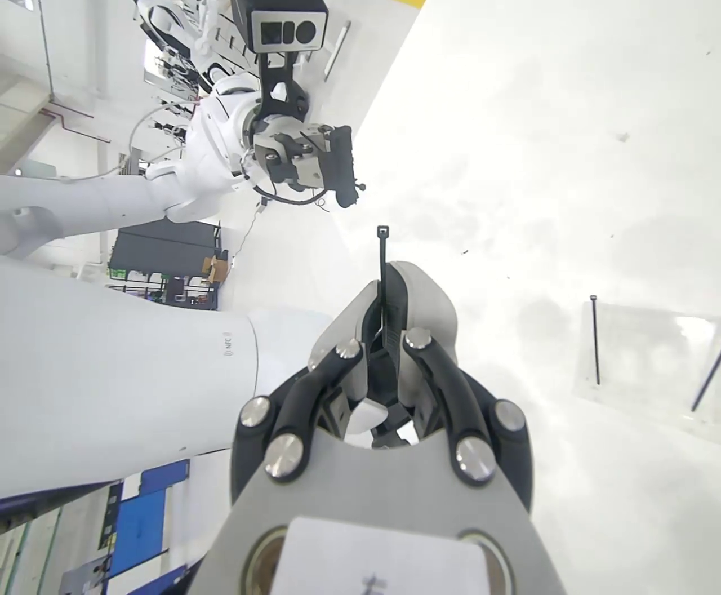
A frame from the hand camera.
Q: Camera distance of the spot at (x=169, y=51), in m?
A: Roughly 2.069 m from the viewpoint.
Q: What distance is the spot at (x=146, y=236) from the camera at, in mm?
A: Roughly 4003 mm from the viewpoint.
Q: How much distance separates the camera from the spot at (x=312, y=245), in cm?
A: Maybe 230.4 cm.
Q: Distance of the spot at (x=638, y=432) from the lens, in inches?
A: Around 9.3 in.
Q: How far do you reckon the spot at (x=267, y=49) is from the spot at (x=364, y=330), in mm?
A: They're about 262 mm apart.
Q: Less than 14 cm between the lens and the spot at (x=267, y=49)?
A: No
